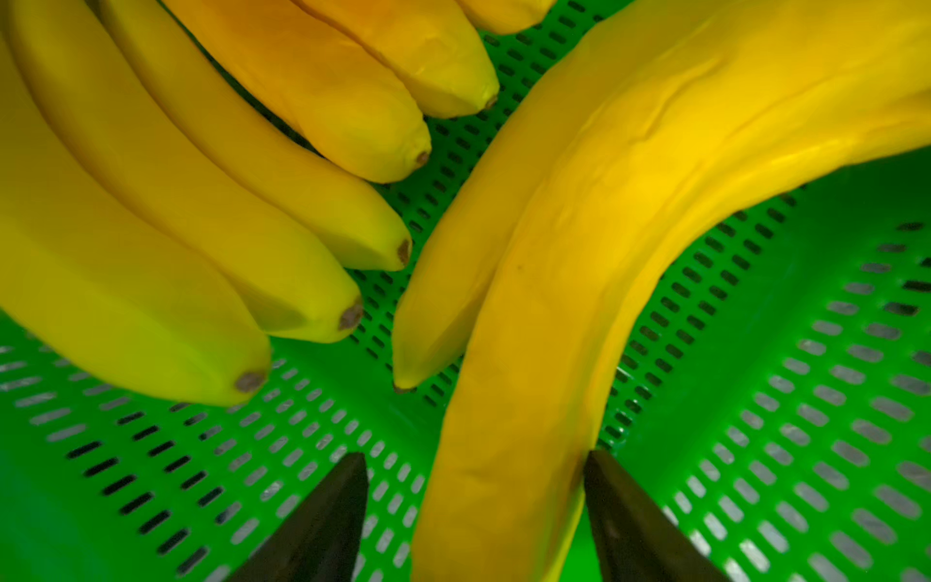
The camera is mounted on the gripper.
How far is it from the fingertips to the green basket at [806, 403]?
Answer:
0.127 m.
